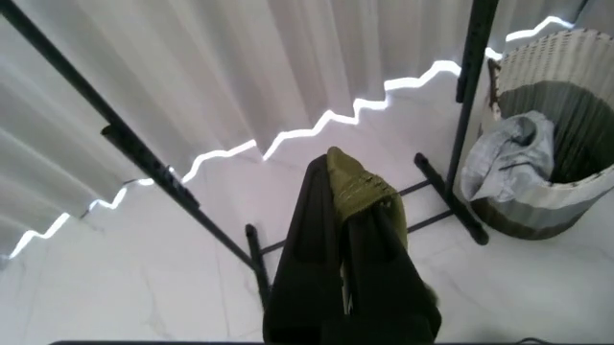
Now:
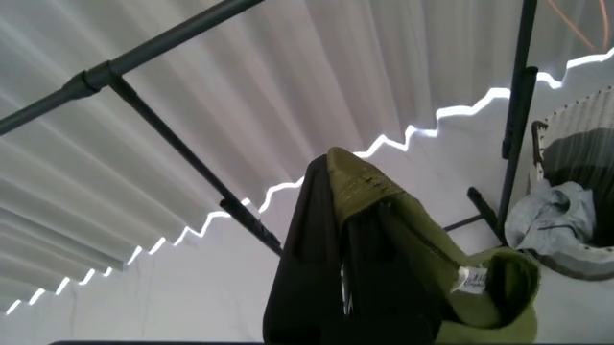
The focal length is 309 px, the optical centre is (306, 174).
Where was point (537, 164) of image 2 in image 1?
[493, 105]
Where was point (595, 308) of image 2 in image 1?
[540, 268]
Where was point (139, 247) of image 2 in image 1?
[30, 231]
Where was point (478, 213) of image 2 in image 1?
[425, 179]
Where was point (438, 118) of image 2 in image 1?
[387, 90]
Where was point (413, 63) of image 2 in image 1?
[362, 18]
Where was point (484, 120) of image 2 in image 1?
[430, 92]
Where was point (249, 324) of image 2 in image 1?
[166, 318]
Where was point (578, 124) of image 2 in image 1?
[526, 73]
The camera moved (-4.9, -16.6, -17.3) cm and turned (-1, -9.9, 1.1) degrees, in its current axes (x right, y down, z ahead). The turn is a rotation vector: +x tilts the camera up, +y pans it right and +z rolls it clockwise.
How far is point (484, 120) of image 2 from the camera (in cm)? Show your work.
Same point in image 1: (430, 92)
Lens distortion: small
With the camera's turn undone = (430, 92) rotated by (1, 9.9, -1.1) degrees = (496, 75)
Shift in y = 75 - 120 = -45 px
Pixels from centre = 75 - 174 = -99 px
Depth = (focal length × move down - pixels from centre × move ahead) / shift = (309 × (-16.6) - (-99) × (-17.3)) / (-45) = (-5129.4 - 1712.7) / (-45) = -6842.1 / (-45) = 152.0 cm
